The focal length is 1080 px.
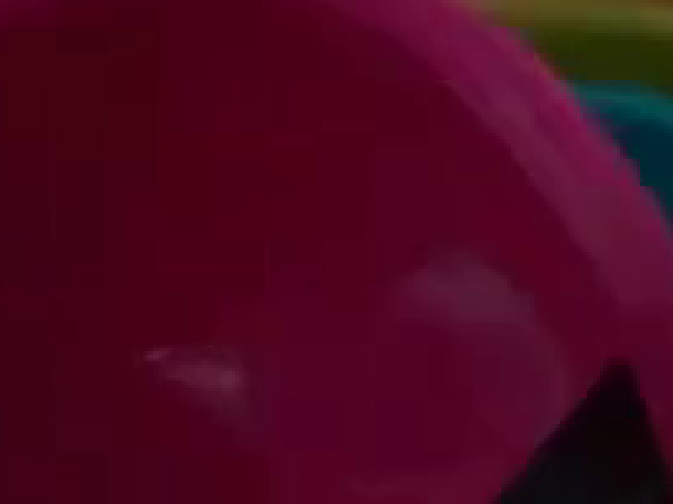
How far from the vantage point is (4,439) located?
0.166 meters

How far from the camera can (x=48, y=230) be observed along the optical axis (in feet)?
0.515

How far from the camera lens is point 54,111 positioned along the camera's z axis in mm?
147

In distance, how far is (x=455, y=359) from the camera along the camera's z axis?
0.462ft

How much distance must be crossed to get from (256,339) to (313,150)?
3.2 centimetres

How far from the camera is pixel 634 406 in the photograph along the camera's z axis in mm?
86

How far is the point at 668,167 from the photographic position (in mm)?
198

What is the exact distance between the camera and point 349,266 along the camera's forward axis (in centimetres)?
14.6

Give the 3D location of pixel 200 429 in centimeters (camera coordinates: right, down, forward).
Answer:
(-1.8, 2.5, 16.4)

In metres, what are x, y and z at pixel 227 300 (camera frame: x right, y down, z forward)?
(-0.014, 0.007, 0.158)

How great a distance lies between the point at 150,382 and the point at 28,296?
20mm

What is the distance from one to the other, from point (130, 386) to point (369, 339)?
0.124 ft

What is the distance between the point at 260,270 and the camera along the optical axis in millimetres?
153

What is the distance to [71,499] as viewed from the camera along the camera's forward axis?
0.167 meters

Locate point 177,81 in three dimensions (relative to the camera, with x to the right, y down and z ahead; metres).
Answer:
(-0.019, -0.021, 0.140)
